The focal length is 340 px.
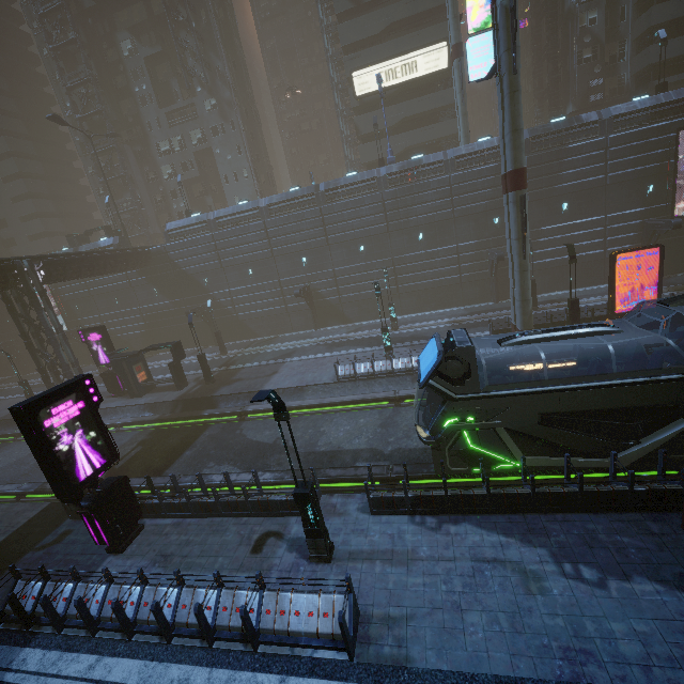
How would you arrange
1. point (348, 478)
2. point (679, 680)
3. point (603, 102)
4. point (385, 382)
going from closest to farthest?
point (679, 680)
point (348, 478)
point (385, 382)
point (603, 102)

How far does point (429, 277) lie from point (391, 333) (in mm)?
7705

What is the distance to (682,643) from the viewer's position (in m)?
6.57

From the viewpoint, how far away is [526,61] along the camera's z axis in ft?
147

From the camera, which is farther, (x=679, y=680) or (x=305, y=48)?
(x=305, y=48)

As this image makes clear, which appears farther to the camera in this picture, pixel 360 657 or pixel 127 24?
pixel 127 24

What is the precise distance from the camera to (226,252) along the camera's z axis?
36.1 metres

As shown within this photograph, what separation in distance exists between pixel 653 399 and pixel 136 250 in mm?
41517

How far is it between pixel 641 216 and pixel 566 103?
1709 centimetres

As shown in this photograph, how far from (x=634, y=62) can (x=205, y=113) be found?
1920 inches

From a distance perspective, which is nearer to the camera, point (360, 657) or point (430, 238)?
point (360, 657)

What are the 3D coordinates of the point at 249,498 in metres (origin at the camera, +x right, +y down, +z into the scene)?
(-3.25, 5.50, 12.02)

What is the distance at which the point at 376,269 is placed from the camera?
34.0m

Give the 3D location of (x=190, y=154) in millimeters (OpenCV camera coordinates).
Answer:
(-21018, -26068, 47531)

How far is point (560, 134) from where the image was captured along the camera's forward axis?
27953 millimetres

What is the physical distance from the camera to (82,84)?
45094mm

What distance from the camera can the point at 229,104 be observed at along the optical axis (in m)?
44.6

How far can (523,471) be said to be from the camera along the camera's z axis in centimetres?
1051

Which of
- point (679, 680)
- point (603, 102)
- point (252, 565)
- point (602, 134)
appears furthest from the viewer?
point (603, 102)

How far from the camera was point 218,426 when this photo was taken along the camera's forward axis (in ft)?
72.1

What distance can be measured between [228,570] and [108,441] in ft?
19.9

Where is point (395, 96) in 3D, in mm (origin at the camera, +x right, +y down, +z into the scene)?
(6278, -28531, 39781)

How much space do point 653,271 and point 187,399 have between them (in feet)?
131
